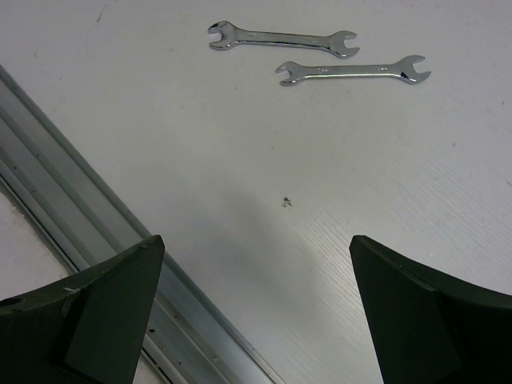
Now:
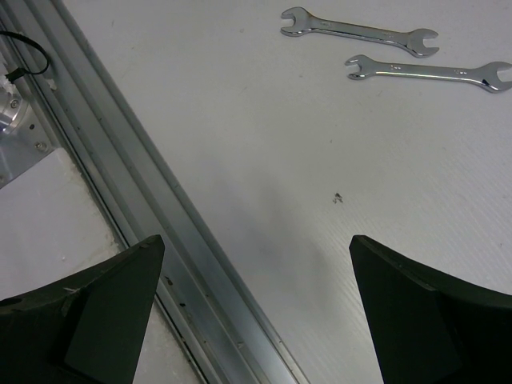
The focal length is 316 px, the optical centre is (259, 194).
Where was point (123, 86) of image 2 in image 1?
[57, 119]
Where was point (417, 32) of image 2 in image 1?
[337, 34]
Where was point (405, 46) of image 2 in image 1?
[328, 48]
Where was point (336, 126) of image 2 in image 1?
[275, 132]
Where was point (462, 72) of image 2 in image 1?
[382, 68]
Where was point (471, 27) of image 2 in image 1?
[384, 26]
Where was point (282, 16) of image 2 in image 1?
[209, 31]
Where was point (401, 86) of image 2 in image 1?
[330, 87]
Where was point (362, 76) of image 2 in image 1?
[293, 82]
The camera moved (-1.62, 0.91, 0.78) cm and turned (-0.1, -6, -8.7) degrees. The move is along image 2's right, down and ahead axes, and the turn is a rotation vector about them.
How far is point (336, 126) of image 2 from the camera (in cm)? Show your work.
In image 1: (275, 132)
Lens distortion: small
Corrected for the turn = (275, 132) rotated by (0.1, 6, 8.7) degrees = (318, 136)
Shift in x = 318 - 336 = -18 px
Pixels from centre = 318 - 259 = 59 px
Depth = (focal length * move right - pixels from centre * move ahead) / shift = (316 * (-1.62) - 59 * 0.78) / (-18) = (-511.92 - 46.02) / (-18) = -557.94 / (-18) = 31.0 cm
